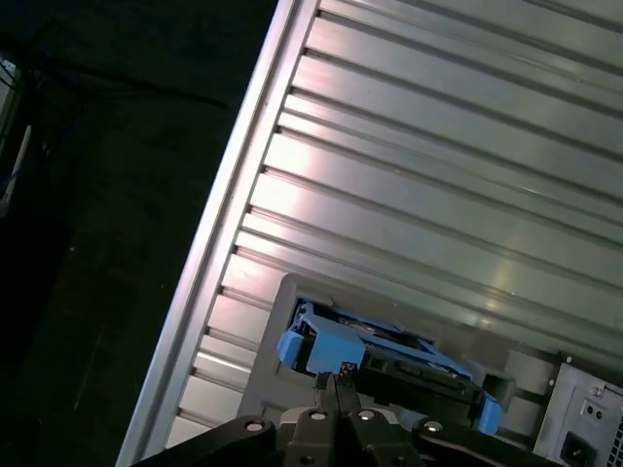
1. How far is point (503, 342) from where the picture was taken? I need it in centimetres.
Close to 35.5 centimetres.
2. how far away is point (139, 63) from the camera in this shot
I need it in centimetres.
About 120.0 centimetres.
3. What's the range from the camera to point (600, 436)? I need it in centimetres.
Depth: 29.9 centimetres.
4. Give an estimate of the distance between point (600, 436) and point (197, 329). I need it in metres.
My estimate is 0.344 metres.
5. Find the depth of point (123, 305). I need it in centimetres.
The camera is 115.3 centimetres from point (123, 305).
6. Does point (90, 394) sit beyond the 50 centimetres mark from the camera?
Yes
